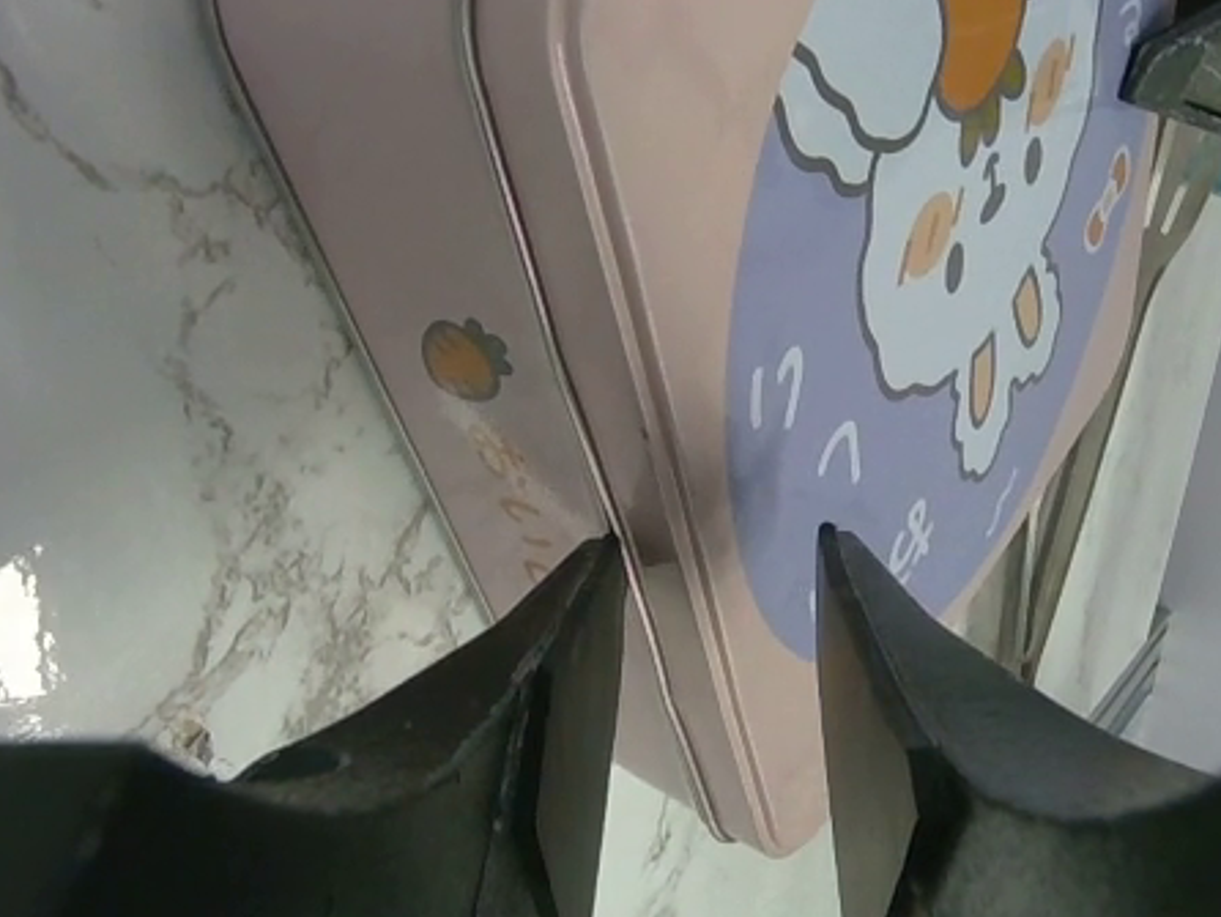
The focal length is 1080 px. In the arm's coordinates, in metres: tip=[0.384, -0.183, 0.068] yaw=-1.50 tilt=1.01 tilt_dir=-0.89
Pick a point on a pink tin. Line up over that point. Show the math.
Pink tin: at (704, 146)
Spot straight below the gripper: (712, 559)
Gap right in the picture ≈ -0.007 m
Gap up in the picture ≈ 0.058 m
Picture right, in the arm's axes = (cos(yaw), sin(yaw)) = (cos(-1.50), sin(-1.50)) = (0.071, -0.997)
Picture up, in the arm's axes = (-sin(yaw), cos(yaw)) = (0.997, 0.071)
Move = gap right × picture right + gap up × picture up = -0.007 × (0.071, -0.997) + 0.058 × (0.997, 0.071) = (0.057, 0.011) m
Goal = tip + move = (0.384, -0.183) + (0.057, 0.011) = (0.441, -0.172) m
Length of the move = √(0.057² + 0.011²) = 0.058 m
Already lined up (within 0.02 m)? 0.058 ≥ 0.02, so no
